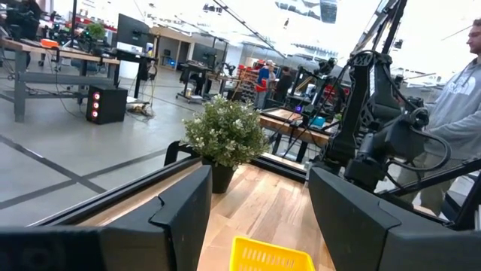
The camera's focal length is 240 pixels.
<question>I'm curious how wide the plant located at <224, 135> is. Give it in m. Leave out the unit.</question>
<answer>0.151</answer>
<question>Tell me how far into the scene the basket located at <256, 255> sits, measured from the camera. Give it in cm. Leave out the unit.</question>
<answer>34.3</answer>
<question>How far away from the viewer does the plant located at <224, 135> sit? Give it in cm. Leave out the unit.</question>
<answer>49.8</answer>
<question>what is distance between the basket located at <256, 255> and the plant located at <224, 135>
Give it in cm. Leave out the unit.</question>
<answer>23.8</answer>
